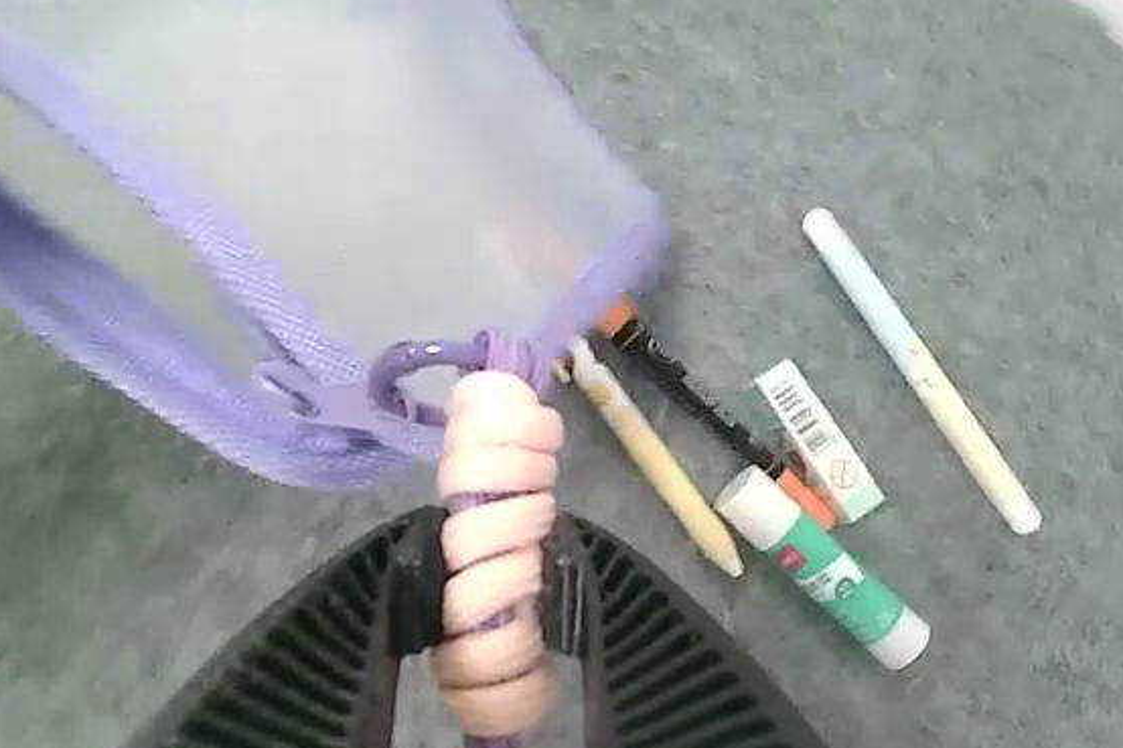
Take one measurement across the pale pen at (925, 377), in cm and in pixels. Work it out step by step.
True size ≈ 14.3 cm
Opposite edges: (810, 210), (1033, 532)
Size in the image = √((1033 − 810)² + (532 − 210)²) = 392 px
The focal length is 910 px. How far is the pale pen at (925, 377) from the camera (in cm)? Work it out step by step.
Distance from the camera = focal length × true size ÷ size in the image = 910 × 14.3 ÷ 392 = 33.2 cm
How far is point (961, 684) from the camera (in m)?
0.321
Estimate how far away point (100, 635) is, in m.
0.262
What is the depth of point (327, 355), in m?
0.163
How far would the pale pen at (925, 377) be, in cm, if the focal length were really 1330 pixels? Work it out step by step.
Distance from the camera = focal length × true size ÷ size in the image = 1330 × 14.3 ÷ 392 = 48.5 cm
